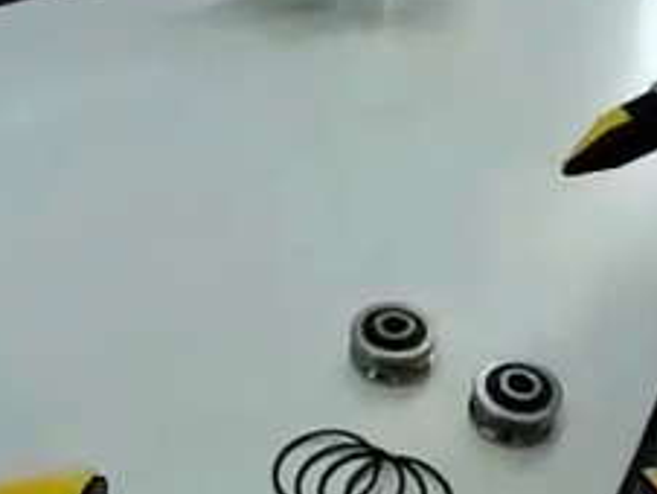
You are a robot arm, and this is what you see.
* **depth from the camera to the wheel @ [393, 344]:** 29 centimetres
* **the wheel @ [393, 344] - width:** 4 centimetres
